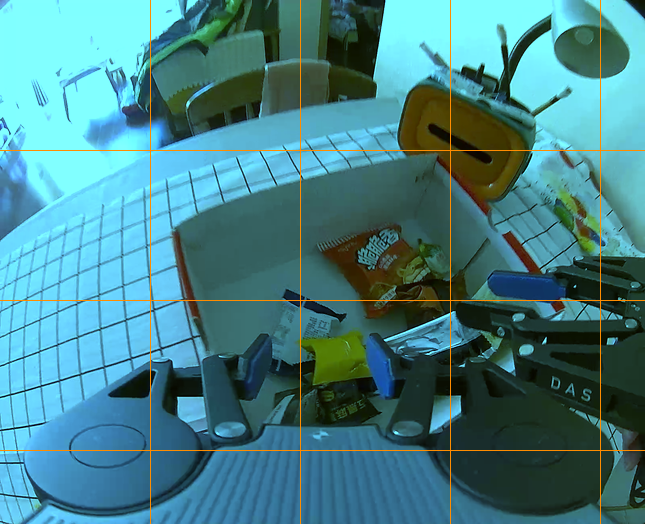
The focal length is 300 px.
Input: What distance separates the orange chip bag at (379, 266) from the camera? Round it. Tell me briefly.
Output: 30 centimeters.
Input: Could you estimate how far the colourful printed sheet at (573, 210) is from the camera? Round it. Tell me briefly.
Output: Somewhere near 40 centimeters.
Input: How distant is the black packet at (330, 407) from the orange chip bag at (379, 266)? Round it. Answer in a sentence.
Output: It comes to 15 centimeters.
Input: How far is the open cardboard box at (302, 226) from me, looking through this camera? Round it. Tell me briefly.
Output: 30 centimeters, roughly.
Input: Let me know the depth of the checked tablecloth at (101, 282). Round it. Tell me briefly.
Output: Maybe 31 centimeters.
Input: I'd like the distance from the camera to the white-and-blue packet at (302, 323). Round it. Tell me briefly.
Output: Roughly 28 centimeters.
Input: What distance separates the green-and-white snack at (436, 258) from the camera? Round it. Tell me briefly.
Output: Around 33 centimeters.
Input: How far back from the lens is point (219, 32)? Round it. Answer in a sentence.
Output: Point (219, 32) sits about 125 centimeters away.
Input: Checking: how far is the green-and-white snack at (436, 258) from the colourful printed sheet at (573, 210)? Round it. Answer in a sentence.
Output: I'd say 35 centimeters.
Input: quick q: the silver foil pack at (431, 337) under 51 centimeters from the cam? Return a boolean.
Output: true
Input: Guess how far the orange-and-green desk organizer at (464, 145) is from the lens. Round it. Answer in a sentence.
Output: I'd estimate 35 centimeters.
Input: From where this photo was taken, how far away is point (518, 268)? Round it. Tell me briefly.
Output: 24 centimeters.
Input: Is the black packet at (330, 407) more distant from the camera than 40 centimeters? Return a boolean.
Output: false
